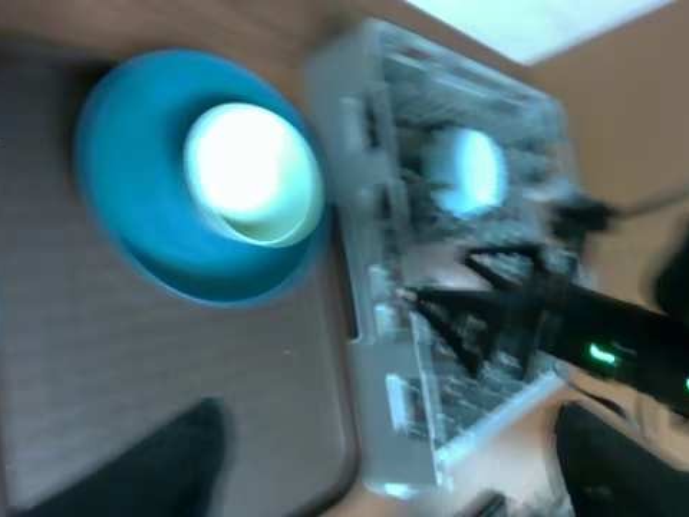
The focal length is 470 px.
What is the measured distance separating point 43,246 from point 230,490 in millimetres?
237

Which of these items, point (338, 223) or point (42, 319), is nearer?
point (42, 319)

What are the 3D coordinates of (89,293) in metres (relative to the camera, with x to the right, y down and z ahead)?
(-0.181, 0.025, 0.350)

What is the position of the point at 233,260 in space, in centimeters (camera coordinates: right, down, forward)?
(-9.4, 0.2, 41.1)

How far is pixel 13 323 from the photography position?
1.038 feet

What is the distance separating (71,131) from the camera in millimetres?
357

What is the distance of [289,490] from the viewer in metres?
0.433

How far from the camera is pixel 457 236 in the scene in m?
0.611

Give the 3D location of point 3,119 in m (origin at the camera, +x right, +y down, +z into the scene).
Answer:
(-0.226, -0.093, 0.331)

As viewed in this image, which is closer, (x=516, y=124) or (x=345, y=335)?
(x=345, y=335)

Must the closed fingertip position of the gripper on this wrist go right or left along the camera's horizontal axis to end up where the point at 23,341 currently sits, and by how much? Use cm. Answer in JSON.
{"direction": "left", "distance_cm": 21.4}

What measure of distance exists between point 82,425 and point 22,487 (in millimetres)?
44

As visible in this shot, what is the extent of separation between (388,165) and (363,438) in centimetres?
28.4

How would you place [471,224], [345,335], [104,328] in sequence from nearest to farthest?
[104,328] → [345,335] → [471,224]

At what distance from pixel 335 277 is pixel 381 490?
22.8 centimetres

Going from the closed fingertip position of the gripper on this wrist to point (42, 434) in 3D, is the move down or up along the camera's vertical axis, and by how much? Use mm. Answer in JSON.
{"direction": "down", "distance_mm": 80}

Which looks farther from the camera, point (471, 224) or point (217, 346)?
point (471, 224)

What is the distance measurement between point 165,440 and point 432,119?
1.916ft

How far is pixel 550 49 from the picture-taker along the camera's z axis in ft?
2.900

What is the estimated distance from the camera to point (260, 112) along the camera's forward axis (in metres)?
0.413

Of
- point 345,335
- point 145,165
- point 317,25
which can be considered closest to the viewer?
point 145,165

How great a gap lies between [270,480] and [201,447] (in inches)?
14.75

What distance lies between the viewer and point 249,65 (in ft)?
1.564

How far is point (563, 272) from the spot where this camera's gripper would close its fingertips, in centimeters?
28.0

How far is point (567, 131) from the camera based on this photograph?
87.6 centimetres

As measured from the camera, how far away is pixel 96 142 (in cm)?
34.9

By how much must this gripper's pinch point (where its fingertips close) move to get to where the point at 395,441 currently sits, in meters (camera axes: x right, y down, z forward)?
(0.044, 0.151, 0.372)
